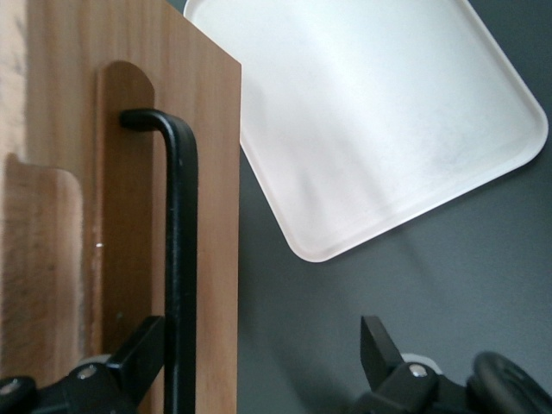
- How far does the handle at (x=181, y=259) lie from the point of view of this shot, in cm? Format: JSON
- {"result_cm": 13.6}
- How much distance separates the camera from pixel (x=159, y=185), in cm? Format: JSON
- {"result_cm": 17.2}
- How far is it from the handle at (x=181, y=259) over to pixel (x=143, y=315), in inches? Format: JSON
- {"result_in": 1.8}
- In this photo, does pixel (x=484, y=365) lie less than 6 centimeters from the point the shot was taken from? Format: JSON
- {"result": false}
